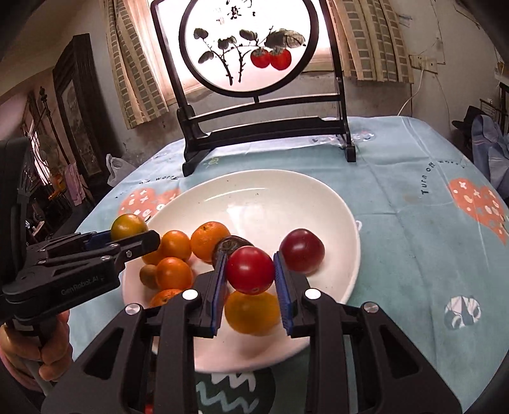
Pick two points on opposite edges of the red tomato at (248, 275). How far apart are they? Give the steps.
Physical size ≈ 2.8 cm
Opposite edges: (240, 292), (261, 249)
Apparent size = √((261 - 240)² + (292 - 249)²) = 48 px
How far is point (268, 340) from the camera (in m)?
0.123
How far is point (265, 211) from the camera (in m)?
0.252
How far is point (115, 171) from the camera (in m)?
0.959
